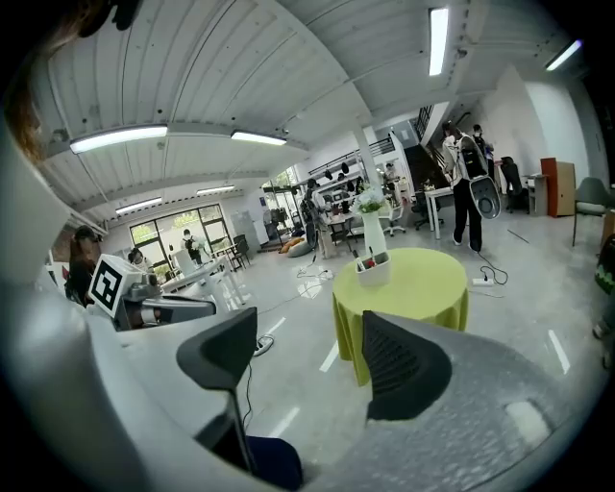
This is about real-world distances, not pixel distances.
| distance between the point at <250, 124> and the point at <335, 216> | 8.1 feet |
| the point at <335, 216> camera depth | 10.0 feet |
| Euclidean the point at <393, 216>–the point at <301, 236> | 8.3 feet |
| depth to the point at <301, 236> | 13.9 feet |
| range to the point at <393, 216> | 8.6 feet |
